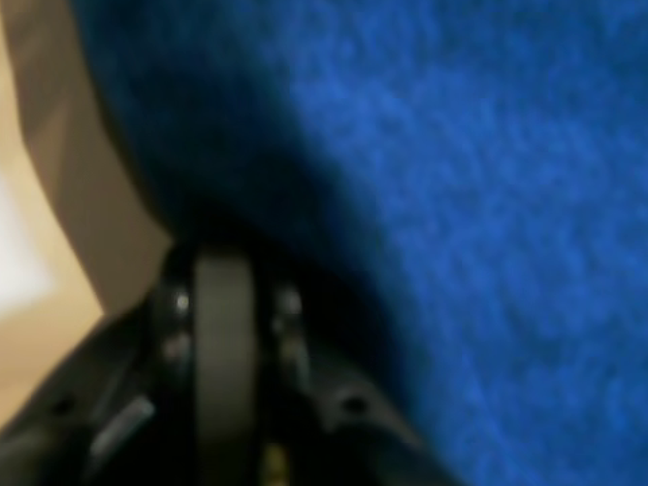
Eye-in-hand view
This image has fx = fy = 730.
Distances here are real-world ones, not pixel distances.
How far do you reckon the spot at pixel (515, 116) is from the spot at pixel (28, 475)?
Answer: 104mm
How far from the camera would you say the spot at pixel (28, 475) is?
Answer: 69mm
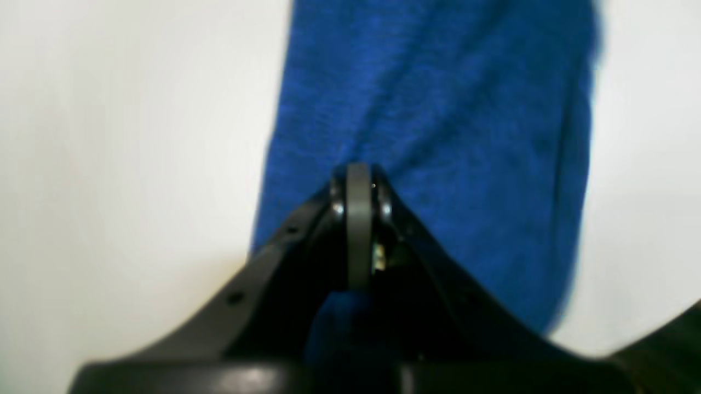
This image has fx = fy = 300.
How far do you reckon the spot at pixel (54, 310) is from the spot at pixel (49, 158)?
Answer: 76mm
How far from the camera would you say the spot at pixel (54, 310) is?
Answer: 147mm
